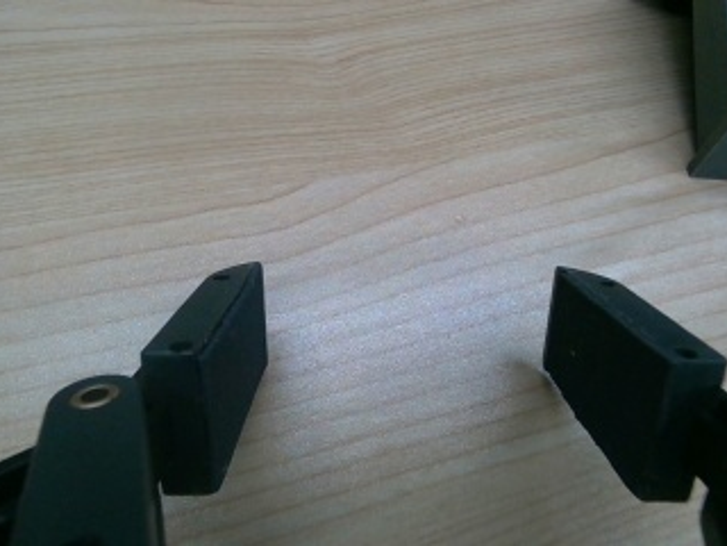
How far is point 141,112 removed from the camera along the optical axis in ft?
0.476

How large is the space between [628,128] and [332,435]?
12.7 cm

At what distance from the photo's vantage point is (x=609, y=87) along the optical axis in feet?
0.526

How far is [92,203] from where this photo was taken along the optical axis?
0.423 ft

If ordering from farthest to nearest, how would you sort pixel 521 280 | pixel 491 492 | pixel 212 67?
1. pixel 212 67
2. pixel 521 280
3. pixel 491 492

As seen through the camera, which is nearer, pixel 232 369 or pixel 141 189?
pixel 232 369

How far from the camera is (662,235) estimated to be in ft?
0.436

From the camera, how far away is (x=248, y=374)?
0.273 ft

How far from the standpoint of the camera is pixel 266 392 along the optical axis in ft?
0.354

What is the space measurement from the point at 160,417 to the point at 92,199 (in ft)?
0.288

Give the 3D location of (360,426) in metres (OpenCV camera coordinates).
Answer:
(-0.001, 0.033, 0.105)

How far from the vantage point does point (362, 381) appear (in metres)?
0.110

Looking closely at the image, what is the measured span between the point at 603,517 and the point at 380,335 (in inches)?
2.30

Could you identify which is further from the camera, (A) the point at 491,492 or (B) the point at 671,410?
(A) the point at 491,492

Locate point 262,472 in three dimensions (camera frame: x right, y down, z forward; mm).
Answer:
(-21, 40, 100)

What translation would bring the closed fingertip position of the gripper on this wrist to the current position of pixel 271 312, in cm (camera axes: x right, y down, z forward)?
(-3.0, 0.2, 0.4)

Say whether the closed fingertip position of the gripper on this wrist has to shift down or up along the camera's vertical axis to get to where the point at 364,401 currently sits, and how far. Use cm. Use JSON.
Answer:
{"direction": "down", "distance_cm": 2.1}

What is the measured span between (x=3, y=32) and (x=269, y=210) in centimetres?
11.5

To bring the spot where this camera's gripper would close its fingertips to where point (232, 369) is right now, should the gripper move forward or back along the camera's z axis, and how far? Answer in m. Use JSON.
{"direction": "back", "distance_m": 0.039}

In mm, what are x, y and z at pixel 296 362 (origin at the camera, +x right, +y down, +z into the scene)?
(-15, 20, 111)

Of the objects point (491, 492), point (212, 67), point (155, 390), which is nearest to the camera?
point (155, 390)

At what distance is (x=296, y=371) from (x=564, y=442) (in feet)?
0.197

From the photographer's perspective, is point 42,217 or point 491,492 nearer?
point 491,492

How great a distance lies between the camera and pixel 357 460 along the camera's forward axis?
0.102 meters

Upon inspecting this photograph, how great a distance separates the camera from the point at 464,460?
0.103m

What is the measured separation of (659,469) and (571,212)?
0.081 metres

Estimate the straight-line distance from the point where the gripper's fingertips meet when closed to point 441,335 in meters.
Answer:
0.012
